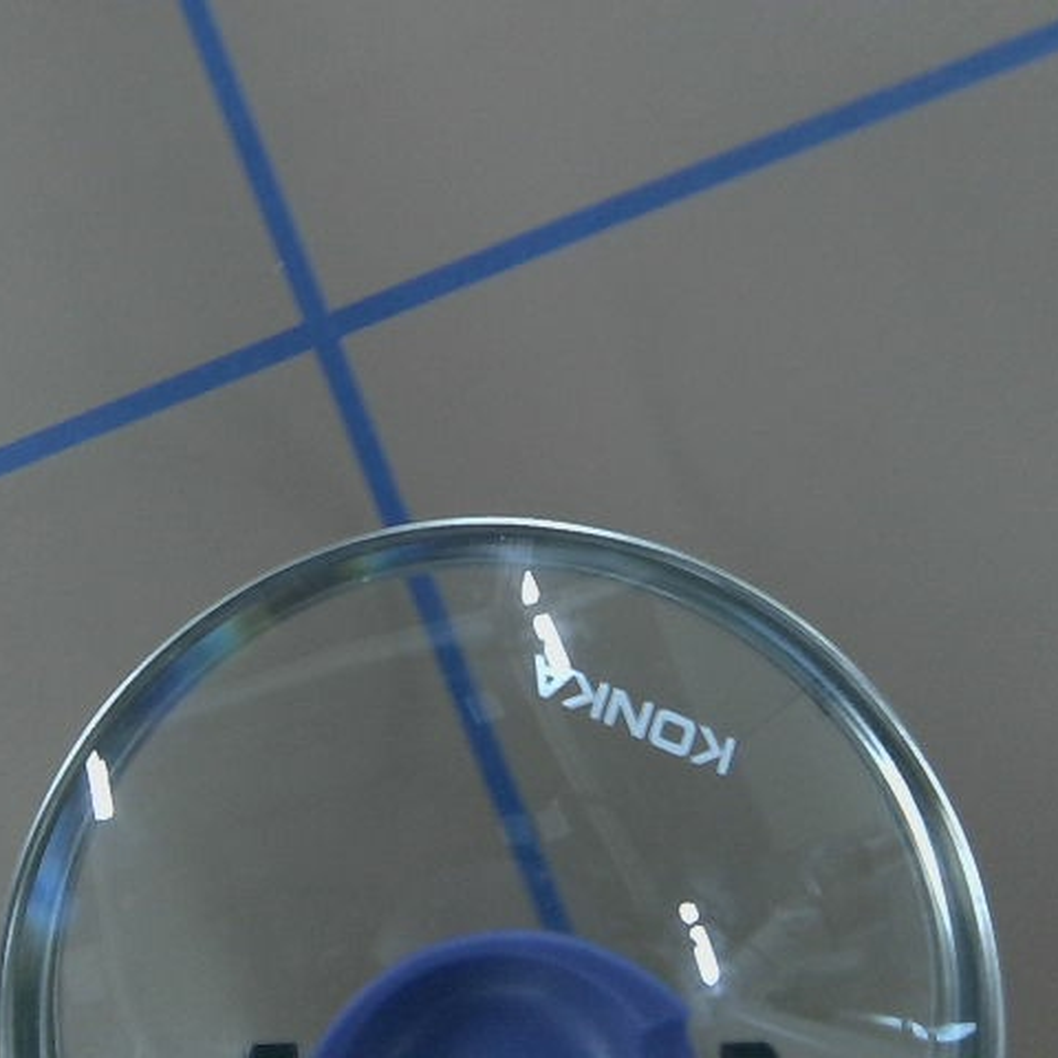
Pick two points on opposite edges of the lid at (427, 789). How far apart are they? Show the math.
Actual size: about 17.3 cm
Opposite edges: (51, 789), (937, 789)
Size in pixels = 937 - 51 = 886 px
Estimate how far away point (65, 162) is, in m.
0.385
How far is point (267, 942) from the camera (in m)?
0.322
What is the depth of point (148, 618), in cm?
37.8
